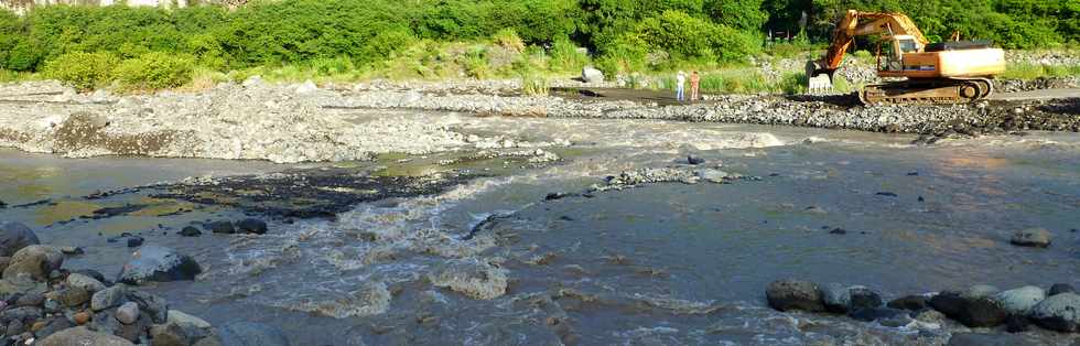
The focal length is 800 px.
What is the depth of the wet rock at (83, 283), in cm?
640.2
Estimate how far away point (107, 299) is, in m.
6.05
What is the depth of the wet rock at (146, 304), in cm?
616.8
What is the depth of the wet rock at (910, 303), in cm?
694.5
